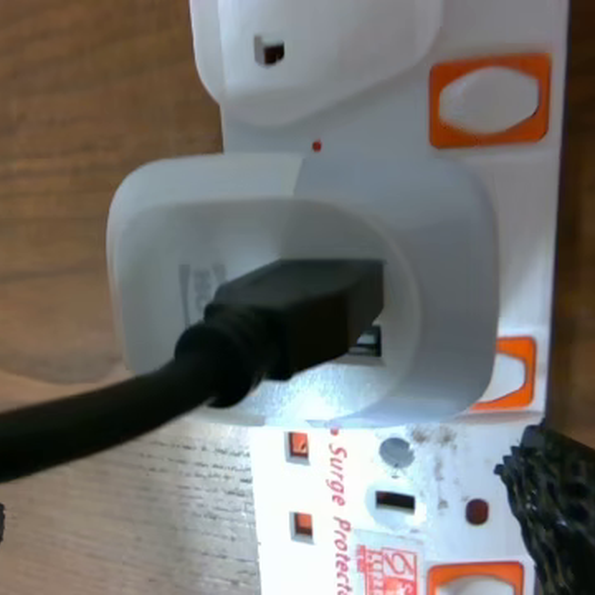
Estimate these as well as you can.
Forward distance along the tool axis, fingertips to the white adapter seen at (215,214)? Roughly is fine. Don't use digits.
seventeen millimetres
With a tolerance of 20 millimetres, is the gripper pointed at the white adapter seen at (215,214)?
no
